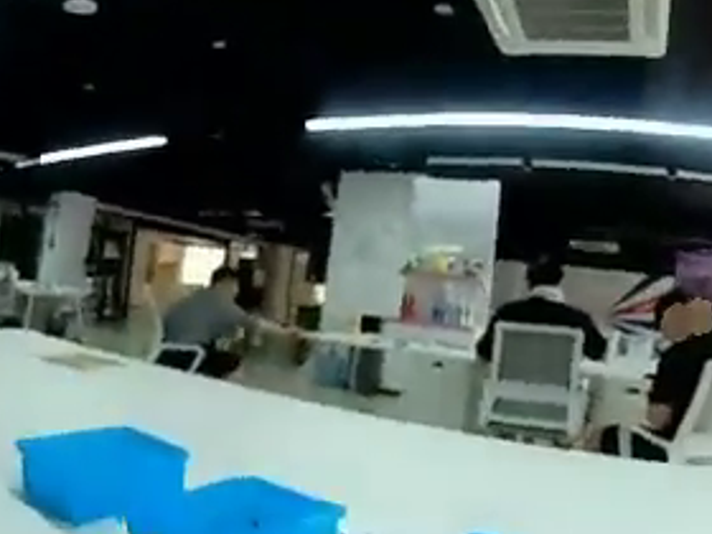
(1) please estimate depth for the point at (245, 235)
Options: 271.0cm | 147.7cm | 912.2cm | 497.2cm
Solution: 497.2cm
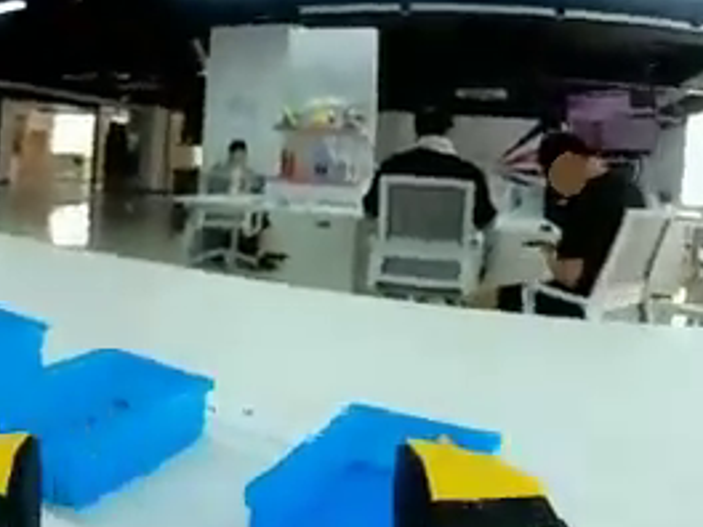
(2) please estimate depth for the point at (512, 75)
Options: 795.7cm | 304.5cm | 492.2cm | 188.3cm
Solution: 492.2cm
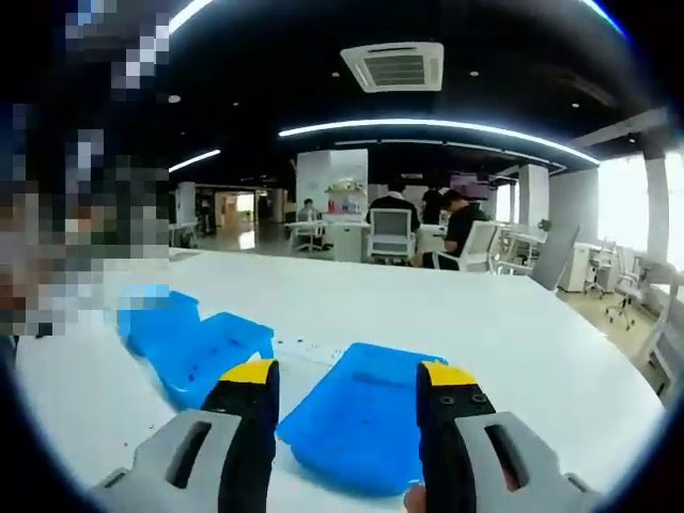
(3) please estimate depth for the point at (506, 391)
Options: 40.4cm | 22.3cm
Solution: 22.3cm
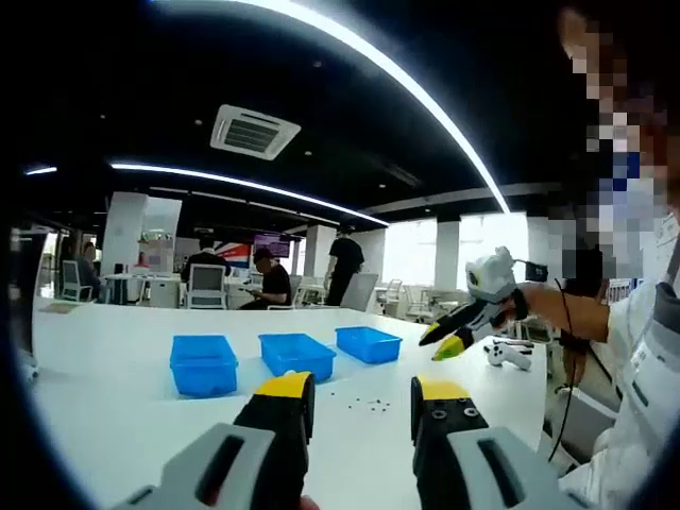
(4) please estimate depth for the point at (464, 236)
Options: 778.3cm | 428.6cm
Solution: 428.6cm
